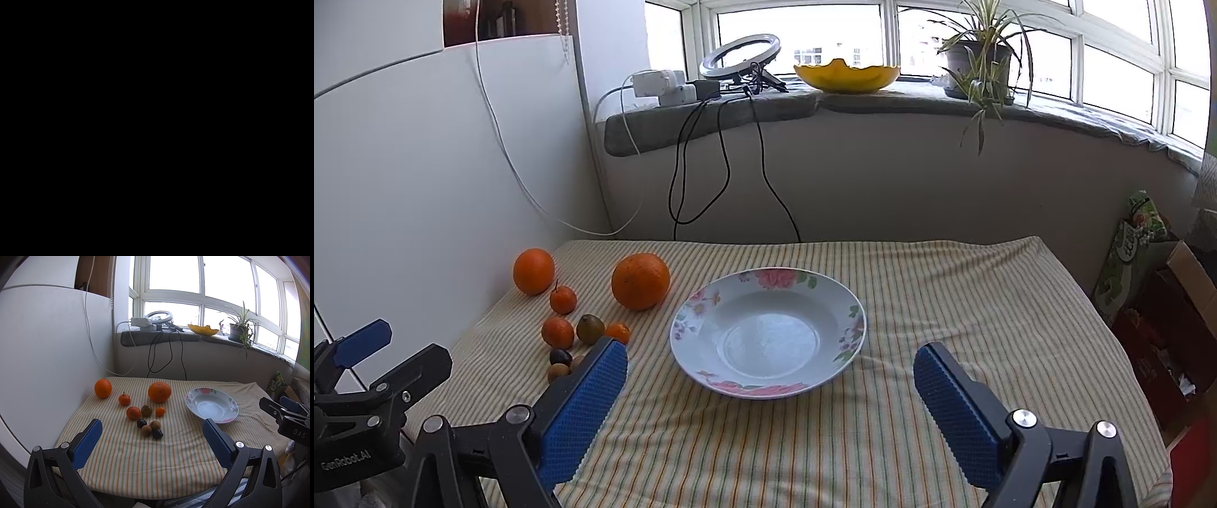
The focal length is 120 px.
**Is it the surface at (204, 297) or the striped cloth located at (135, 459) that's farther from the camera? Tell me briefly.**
The surface at (204, 297) is further away.

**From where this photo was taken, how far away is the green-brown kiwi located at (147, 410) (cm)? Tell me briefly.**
The camera is 32.4 cm from the green-brown kiwi located at (147, 410).

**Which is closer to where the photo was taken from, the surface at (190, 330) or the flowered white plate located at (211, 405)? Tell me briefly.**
Going with the flowered white plate located at (211, 405).

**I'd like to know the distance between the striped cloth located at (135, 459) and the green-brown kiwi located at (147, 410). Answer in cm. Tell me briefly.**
Best guess: 14.3 cm.

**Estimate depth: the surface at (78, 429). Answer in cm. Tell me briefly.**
About 26.2 cm.

